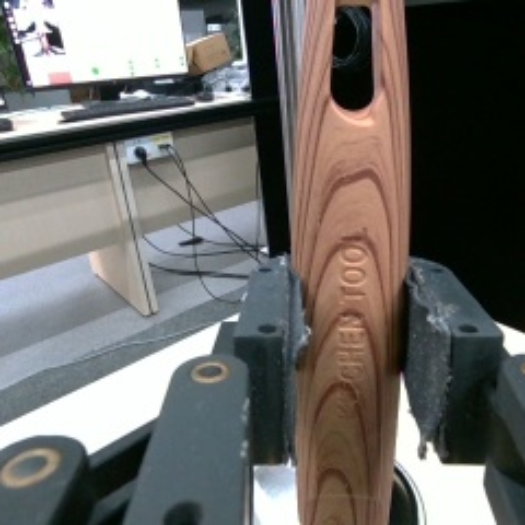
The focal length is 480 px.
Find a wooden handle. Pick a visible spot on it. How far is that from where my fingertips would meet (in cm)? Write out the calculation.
Where the fingertips would meet: at (349, 294), depth ≈ 11.4 cm
Wooden handle: at (351, 143), depth ≈ 8.9 cm
Ahead = object depth − fingertip depth = 8.9 − 11.4 = -2.5 cm
Right of the fingertips ≈ -0.2 cm
Down from the fingertips ≈ -3.0 cm
Total distance = √(ahead² + right² + down²) = √((-2.5)² + (-0.2)² + (-3.0)²) = 3.9 cm
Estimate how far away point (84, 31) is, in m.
1.532
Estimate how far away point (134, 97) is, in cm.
171.9
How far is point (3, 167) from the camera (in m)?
1.284
